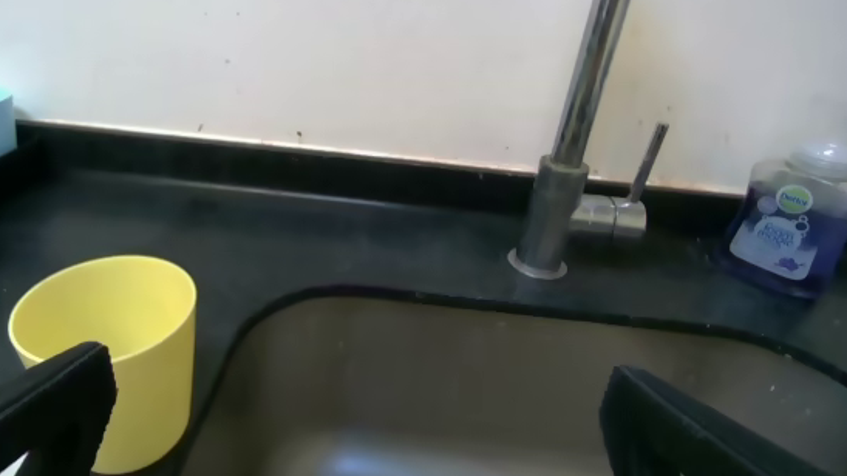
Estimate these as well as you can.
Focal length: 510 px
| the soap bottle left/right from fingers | 323 mm to the right |
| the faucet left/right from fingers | 150 mm to the right |
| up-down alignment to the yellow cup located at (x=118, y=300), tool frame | 93 mm down |
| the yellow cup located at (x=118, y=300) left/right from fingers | 126 mm to the left |
